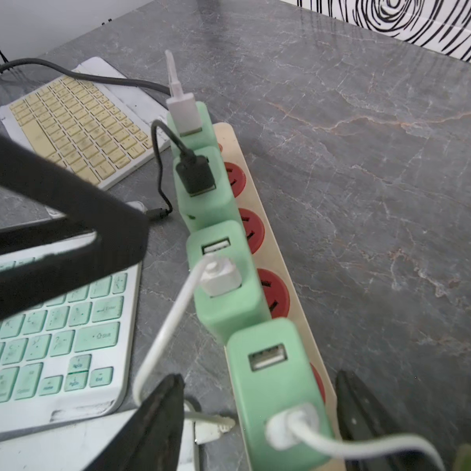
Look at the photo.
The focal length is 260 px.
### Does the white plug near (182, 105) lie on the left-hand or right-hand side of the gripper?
left

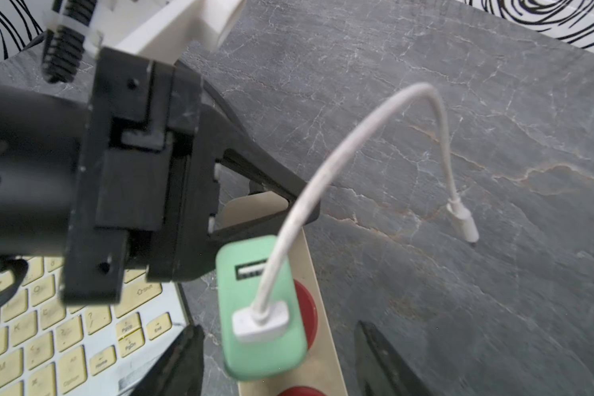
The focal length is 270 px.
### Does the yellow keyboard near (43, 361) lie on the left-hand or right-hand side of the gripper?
left

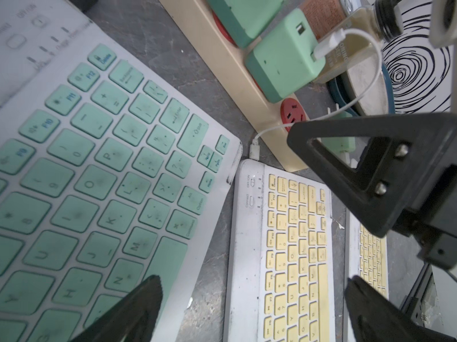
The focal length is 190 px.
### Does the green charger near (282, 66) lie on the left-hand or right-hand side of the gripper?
right

